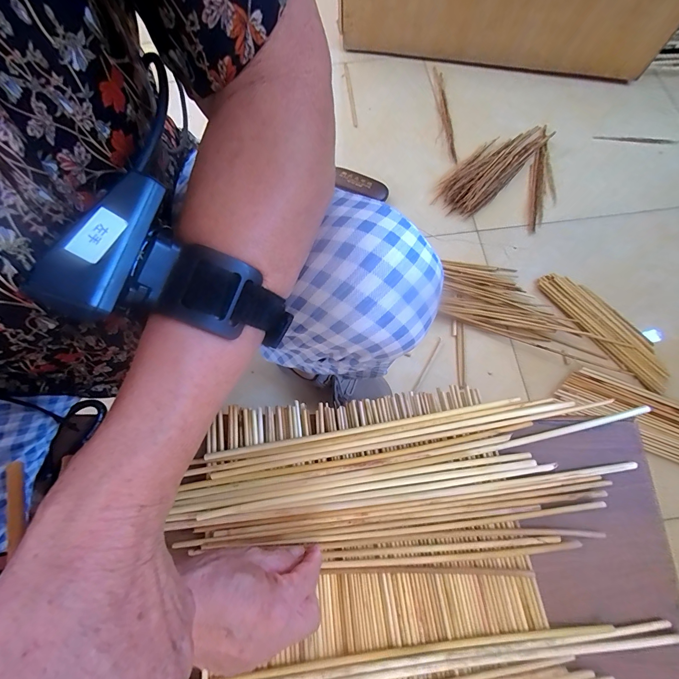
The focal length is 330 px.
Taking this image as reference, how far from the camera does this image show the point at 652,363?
609 millimetres

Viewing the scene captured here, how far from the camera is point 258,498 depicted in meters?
0.34

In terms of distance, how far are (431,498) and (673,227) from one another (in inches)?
34.61

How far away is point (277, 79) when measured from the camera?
0.526 feet

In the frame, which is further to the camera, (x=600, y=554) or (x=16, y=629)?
(x=600, y=554)

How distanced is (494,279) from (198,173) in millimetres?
653

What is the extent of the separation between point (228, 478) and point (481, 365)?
49.9 cm

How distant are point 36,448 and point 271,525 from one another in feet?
0.82

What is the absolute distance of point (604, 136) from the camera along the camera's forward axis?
32.71 inches

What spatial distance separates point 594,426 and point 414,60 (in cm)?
102.2

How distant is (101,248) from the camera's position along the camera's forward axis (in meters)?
0.14

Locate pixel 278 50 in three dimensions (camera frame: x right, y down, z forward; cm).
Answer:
(-2.9, -13.9, 15.7)

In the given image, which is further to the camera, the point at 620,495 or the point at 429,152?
the point at 429,152

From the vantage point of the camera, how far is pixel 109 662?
0.372 feet

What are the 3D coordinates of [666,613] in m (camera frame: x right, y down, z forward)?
(0.308, 0.257, 0.307)

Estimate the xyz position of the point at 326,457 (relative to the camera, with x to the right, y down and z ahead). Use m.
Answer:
(-0.014, 0.124, 0.344)

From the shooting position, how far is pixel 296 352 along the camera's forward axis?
0.850 ft

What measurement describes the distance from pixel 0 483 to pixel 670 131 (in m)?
1.37

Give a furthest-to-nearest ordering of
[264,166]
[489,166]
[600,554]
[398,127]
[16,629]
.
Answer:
[398,127], [489,166], [600,554], [264,166], [16,629]

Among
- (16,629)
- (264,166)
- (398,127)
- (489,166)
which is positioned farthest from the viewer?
(398,127)

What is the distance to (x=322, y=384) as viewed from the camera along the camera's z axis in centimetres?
56.4

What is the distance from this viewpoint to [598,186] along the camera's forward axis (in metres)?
0.81

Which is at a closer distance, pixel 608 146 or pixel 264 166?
pixel 264 166
